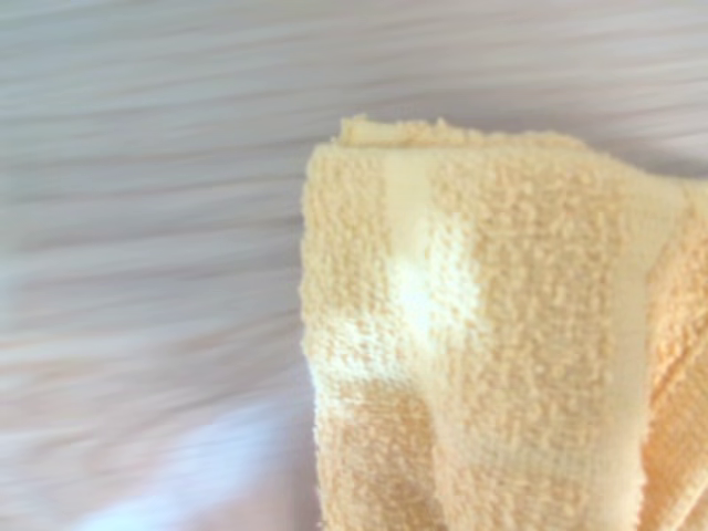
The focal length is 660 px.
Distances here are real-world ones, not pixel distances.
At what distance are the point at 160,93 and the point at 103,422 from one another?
71 mm

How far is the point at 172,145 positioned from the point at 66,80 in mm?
23

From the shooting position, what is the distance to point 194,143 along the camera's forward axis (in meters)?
0.134

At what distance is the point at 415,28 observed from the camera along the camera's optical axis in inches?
5.24

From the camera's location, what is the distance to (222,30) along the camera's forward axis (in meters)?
0.129

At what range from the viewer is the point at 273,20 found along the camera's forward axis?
130 millimetres

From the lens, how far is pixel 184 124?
0.133 metres

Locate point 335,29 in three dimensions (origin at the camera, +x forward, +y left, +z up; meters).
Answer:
(0.132, 0.005, 0.047)

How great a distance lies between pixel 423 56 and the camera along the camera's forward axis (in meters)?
0.134

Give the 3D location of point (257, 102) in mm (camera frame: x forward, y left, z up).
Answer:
(134, 21, 34)

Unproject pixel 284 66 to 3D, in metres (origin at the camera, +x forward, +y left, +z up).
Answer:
(0.132, 0.016, 0.040)

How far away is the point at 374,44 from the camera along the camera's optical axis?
5.24 inches

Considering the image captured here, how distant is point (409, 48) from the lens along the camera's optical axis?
5.27 inches

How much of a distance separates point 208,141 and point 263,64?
0.74 inches

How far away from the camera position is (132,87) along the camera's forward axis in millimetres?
131

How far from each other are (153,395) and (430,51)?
0.093 m
